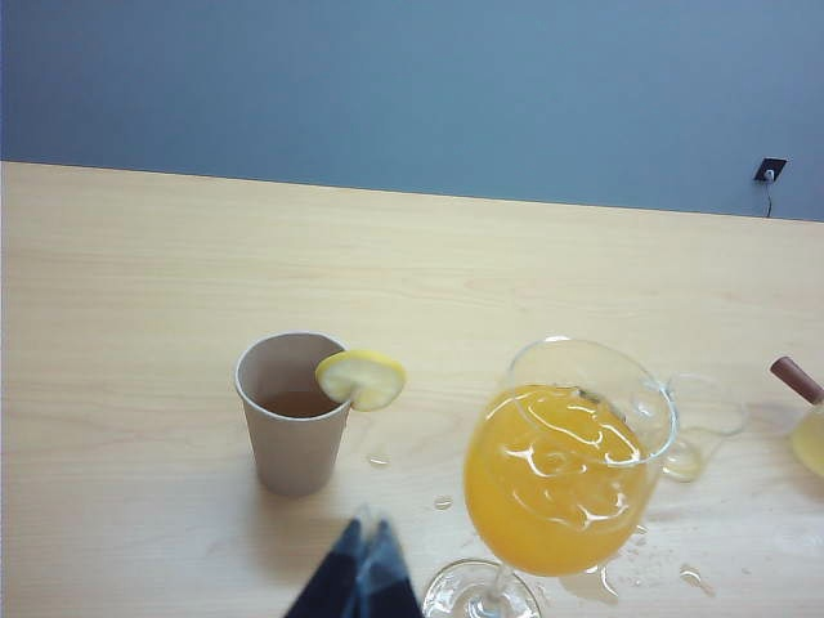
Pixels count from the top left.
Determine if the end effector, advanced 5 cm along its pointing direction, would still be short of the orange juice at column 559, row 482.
Yes
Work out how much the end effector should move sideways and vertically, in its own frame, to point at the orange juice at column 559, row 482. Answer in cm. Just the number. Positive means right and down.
[+6.4, +9.8]
